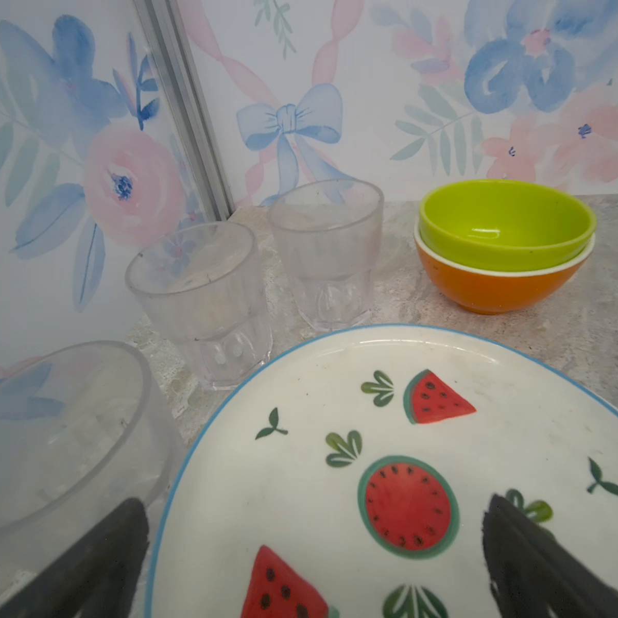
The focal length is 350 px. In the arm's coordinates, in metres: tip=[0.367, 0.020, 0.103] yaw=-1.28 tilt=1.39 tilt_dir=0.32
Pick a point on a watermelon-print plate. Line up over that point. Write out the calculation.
Watermelon-print plate: at (364, 428)
Going straight down, the gripper lands at: (335, 589)
Offset right in the picture ~ 0.018 m
Offset up in the picture ~ 0.064 m
Picture right, in the arm's axes = (cos(yaw), sin(yaw)) = (cos(-1.28), sin(-1.28)) = (0.287, -0.958)
Picture up, in the arm's axes = (-sin(yaw), cos(yaw)) = (0.958, 0.287)
Move = offset right * picture right + offset up * picture up = 0.018 * (0.287, -0.958) + 0.064 * (0.958, 0.287) = (0.066, 0.001) m
Target = tip + move = (0.367, 0.020) + (0.066, 0.001) = (0.433, 0.021) m
Distance to move = sqrt(0.066**2 + 0.001**2) = 0.066 m
Lined up to begin with (within 0.02 m)? 0.066 >= 0.02, so no
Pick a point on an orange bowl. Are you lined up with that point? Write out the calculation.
Orange bowl: at (497, 288)
Going straight down, the gripper lands at: (335, 589)
Offset right in the picture ~ 0.115 m
Offset up in the picture ~ 0.145 m
Picture right, in the arm's axes = (cos(yaw), sin(yaw)) = (cos(-1.28), sin(-1.28)) = (0.287, -0.958)
Picture up, in the arm's axes = (-sin(yaw), cos(yaw)) = (0.958, 0.287)
Move = offset right * picture right + offset up * picture up = 0.115 * (0.287, -0.958) + 0.145 * (0.958, 0.287) = (0.172, -0.069) m
Target = tip + move = (0.367, 0.020) + (0.172, -0.069) = (0.539, -0.049) m
Distance to move = sqrt(0.172**2 + (-0.069)**2) = 0.185 m
Lined up (within 0.02 m)? 0.185 >= 0.02, so no
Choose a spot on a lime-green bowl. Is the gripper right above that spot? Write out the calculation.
Lime-green bowl: at (506, 225)
Going straight down, the gripper lands at: (335, 589)
Offset right in the picture ~ 0.156 m
Offset up in the picture ~ 0.226 m
Picture right, in the arm's axes = (cos(yaw), sin(yaw)) = (cos(-1.28), sin(-1.28)) = (0.287, -0.958)
Picture up, in the arm's axes = (-sin(yaw), cos(yaw)) = (0.958, 0.287)
Move = offset right * picture right + offset up * picture up = 0.156 * (0.287, -0.958) + 0.226 * (0.958, 0.287) = (0.261, -0.085) m
Target = tip + move = (0.367, 0.020) + (0.261, -0.085) = (0.628, -0.065) m
Distance to move = sqrt(0.261**2 + (-0.085)**2) = 0.274 m
Lined up (within 0.02 m)? 0.274 >= 0.02, so no
